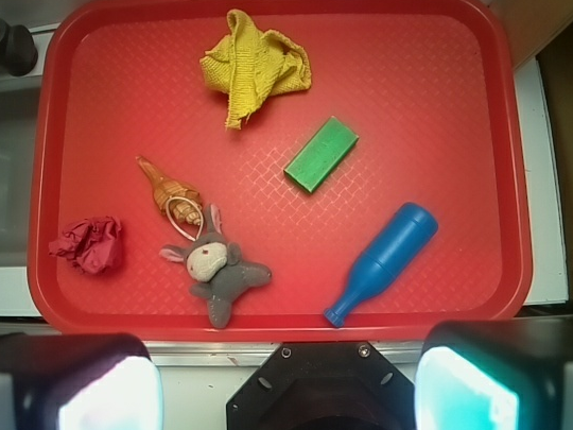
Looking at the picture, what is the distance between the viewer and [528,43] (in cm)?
28.3

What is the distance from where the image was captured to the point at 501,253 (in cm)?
29.1

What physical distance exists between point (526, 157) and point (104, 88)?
1.261 ft

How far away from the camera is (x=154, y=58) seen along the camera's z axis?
0.317 meters

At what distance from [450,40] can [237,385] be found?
0.357 m

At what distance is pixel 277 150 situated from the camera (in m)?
0.304

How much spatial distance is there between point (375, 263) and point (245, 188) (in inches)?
4.84

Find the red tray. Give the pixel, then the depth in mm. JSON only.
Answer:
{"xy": [485, 160], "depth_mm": 303}

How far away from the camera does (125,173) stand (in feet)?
0.990

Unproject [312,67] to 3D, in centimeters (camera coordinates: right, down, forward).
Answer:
(2.3, -13.1, 31.4)

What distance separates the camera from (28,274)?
27.9cm

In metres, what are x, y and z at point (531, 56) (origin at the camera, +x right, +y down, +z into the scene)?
(0.208, -0.135, 0.287)

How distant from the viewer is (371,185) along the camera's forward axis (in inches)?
11.78

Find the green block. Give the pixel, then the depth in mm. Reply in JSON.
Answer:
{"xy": [323, 155], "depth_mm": 290}

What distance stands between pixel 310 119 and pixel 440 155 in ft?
0.383

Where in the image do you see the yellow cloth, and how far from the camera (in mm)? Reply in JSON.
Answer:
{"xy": [253, 65], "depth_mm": 281}

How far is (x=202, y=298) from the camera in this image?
11.32 inches
